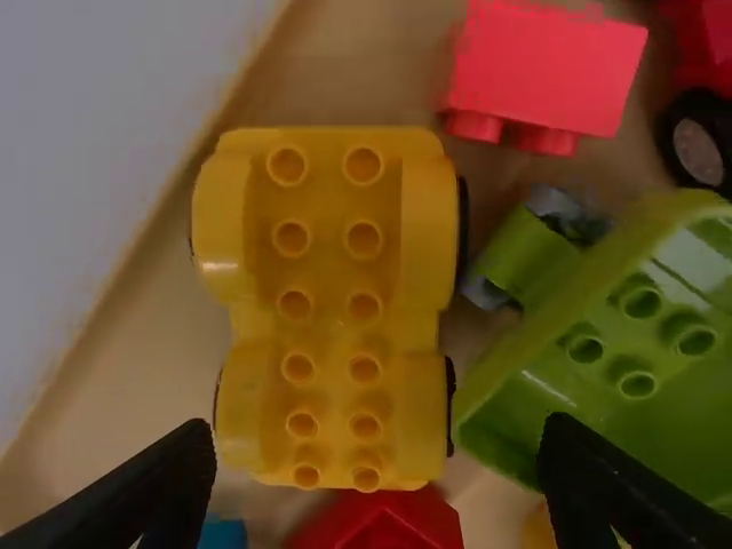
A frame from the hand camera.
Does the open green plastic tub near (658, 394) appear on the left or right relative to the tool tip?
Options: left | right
right

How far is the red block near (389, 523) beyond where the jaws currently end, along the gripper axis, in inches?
0.6 inches

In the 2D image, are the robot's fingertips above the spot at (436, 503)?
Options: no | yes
yes

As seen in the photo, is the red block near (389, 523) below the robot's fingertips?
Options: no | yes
yes

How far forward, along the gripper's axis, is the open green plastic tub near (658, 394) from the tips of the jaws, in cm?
0.8 centimeters

